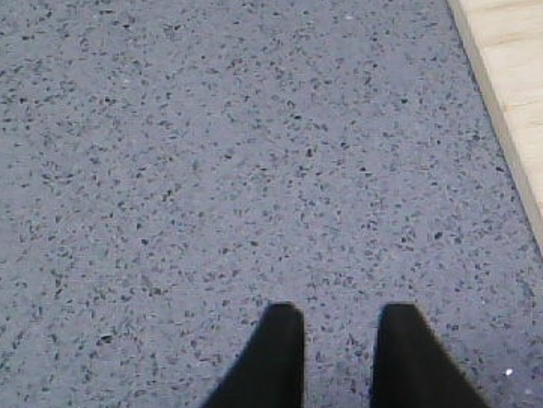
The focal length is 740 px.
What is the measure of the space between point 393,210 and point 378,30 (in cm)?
8.9

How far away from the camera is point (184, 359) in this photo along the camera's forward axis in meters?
0.271

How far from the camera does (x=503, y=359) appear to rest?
0.258m

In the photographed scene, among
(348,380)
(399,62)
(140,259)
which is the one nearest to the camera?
(348,380)

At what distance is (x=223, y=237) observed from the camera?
28.9cm

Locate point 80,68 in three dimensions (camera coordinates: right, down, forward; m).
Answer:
(-0.083, -0.060, 0.332)

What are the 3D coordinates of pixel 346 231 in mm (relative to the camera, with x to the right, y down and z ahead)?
(29, 10, 285)

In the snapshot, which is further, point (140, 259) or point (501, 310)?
point (140, 259)

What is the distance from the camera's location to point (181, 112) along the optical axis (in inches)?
12.49

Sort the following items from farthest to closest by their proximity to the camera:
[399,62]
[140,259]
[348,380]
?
[399,62] → [140,259] → [348,380]

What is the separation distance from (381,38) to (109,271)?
5.96 inches

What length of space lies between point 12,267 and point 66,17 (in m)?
0.121

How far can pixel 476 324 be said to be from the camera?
0.867ft

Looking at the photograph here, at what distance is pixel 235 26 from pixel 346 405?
0.568ft

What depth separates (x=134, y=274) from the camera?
0.287m

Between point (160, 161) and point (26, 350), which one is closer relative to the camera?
point (26, 350)

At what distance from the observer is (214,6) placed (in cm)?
34.1

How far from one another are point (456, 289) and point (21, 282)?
0.161 m

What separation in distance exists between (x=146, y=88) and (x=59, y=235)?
0.239 feet

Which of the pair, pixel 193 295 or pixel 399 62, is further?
pixel 399 62

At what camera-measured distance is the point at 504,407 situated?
0.824ft

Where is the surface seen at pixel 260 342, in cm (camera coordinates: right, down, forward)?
(-0.1, 1.8, 9.8)

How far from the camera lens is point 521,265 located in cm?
27.2
